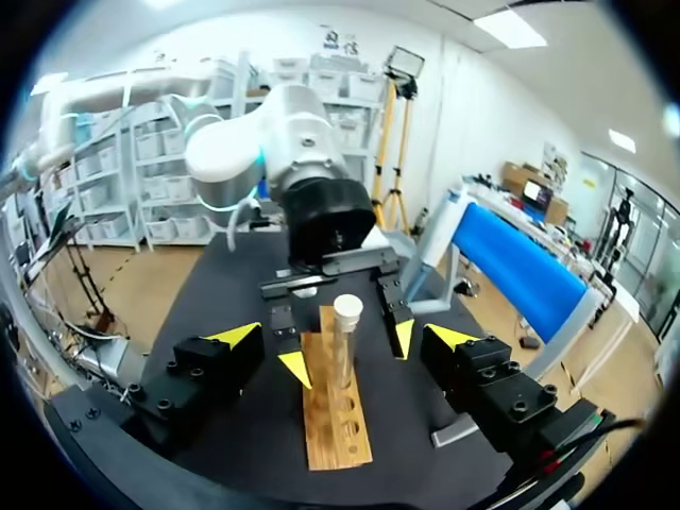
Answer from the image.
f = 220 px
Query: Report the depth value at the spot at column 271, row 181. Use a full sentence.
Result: Along the camera's viewing axis, the spot at column 271, row 181 is 22.2 cm out.
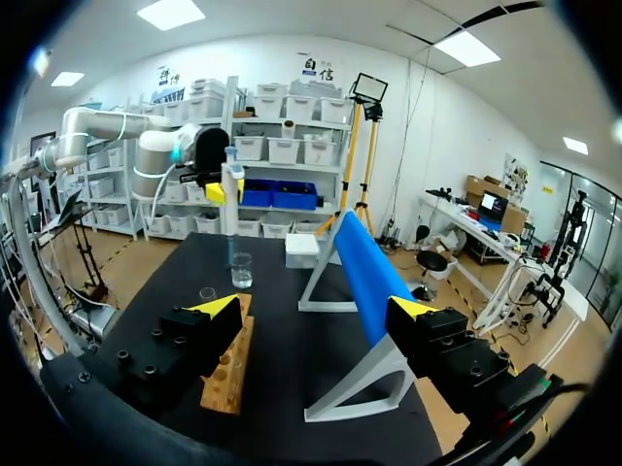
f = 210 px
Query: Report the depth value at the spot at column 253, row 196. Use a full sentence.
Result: Along the camera's viewing axis, the spot at column 253, row 196 is 183.1 cm out.
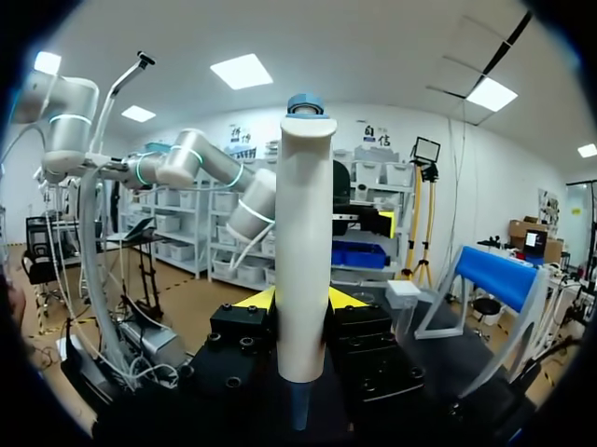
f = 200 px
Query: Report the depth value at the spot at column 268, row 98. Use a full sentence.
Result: Along the camera's viewing axis, the spot at column 268, row 98 is 246.9 cm out.
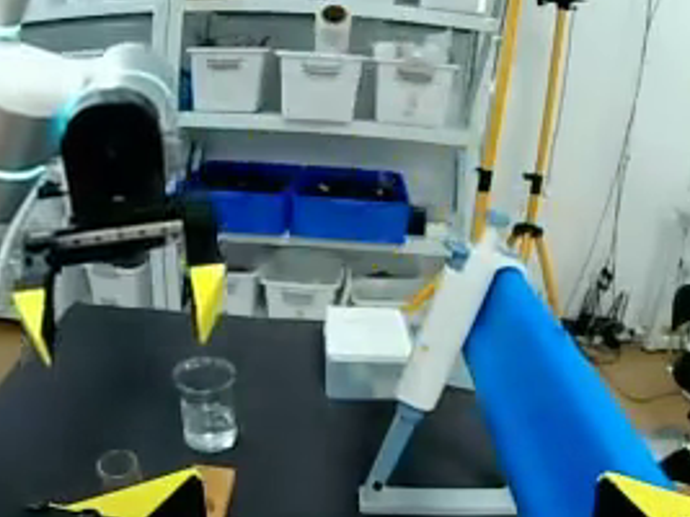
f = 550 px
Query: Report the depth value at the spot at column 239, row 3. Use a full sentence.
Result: Along the camera's viewing axis, the spot at column 239, row 3 is 171.1 cm out.
